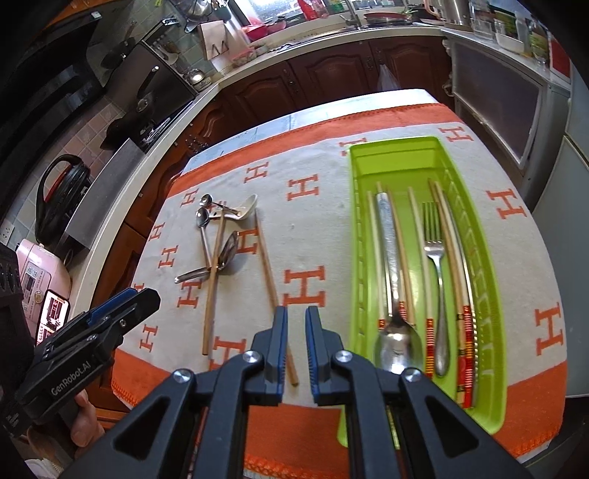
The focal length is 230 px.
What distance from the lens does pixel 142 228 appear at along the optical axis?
0.51 m

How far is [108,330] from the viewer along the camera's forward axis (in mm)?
91

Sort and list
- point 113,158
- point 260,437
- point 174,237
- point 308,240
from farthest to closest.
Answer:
point 113,158 > point 174,237 > point 308,240 > point 260,437

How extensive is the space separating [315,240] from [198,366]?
207 mm

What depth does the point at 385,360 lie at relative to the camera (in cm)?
14.4

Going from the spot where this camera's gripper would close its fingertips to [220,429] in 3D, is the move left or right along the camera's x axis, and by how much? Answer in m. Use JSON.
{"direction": "left", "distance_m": 0.021}

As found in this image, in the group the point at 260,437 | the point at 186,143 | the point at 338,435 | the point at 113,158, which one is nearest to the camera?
the point at 338,435

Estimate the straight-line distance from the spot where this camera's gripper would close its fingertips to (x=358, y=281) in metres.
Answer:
0.06

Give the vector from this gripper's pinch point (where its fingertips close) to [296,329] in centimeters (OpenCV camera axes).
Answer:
(0.1, 3.6, 8.1)

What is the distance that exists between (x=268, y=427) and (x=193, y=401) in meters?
0.16

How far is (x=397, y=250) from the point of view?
20.1cm

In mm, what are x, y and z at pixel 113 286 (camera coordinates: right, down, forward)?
(-443, 79, 413)

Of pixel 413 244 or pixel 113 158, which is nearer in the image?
pixel 413 244

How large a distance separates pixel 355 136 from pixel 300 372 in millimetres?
344

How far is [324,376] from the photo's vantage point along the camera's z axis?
0.07m

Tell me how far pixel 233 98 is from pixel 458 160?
104.6cm

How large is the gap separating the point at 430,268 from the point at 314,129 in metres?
0.33

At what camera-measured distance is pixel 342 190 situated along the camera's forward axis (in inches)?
10.86

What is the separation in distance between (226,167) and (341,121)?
25.0cm

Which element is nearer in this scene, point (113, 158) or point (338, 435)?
point (338, 435)

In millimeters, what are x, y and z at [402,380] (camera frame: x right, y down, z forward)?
(36, 43, 62)

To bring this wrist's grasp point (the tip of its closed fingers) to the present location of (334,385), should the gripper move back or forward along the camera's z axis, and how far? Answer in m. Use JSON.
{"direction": "back", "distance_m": 0.061}

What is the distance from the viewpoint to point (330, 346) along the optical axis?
0.09m

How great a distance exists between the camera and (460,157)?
0.23 m

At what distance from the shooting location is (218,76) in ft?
2.89

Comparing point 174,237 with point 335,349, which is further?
point 174,237

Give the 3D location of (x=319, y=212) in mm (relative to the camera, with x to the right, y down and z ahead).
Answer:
(30, -52, 273)
